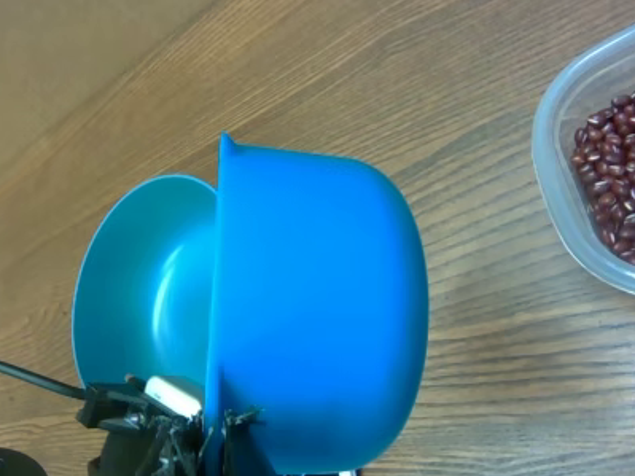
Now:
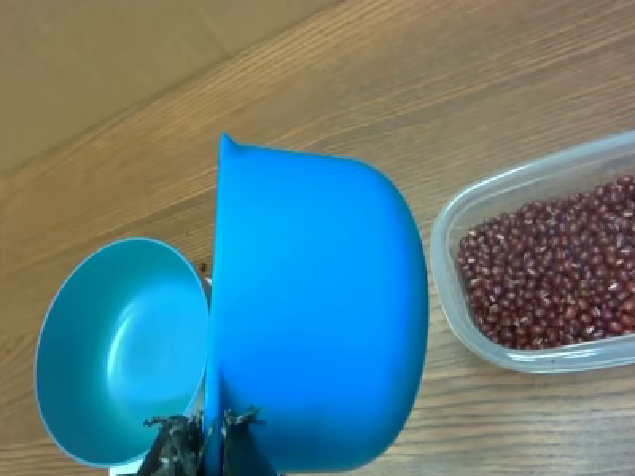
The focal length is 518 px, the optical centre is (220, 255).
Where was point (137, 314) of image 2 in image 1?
[182, 261]
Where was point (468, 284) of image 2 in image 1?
[590, 189]
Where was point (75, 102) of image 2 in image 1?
[106, 40]
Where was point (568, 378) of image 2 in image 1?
out of view
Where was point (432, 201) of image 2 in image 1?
[531, 91]
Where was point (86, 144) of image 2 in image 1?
[124, 86]
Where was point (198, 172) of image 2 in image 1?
[241, 99]
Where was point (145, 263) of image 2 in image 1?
[181, 205]
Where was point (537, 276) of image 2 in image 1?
out of view
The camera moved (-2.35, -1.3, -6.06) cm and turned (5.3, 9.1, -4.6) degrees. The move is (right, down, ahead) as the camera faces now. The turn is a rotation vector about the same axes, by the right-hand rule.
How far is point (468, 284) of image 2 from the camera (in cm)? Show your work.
Match in image 1: (590, 189)
Lens distortion: small
Without the rotation = (590, 189) rotated by (-5.3, -9.1, 4.6) degrees = (478, 265)
Parallax in y = 265 - 284 = -19 px
Pixels from centre = 265 - 255 = 10 px
Depth = (focal length · move down - pixels from centre · move ahead) / parallax = (518 · (-1.3) - 10 · (-6.06)) / (-19) = (-673.4 - (-60.6)) / (-19) = -612.8 / (-19) = 32.3 cm
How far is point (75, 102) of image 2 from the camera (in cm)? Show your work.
Match in image 1: (106, 40)
Lens distortion: small
Without the rotation = (106, 40) rotated by (-5.3, -9.1, 4.6) degrees = (38, 74)
Parallax in x = 38 - 75 = -37 px
Pixels from centre = 38 - 220 = -182 px
Depth = (focal length · move right - pixels from centre · move ahead) / parallax = (518 · (-2.35) - (-182) · (-6.06)) / (-37) = (-1217.3 - 1102.92) / (-37) = -2320.22 / (-37) = 62.7 cm
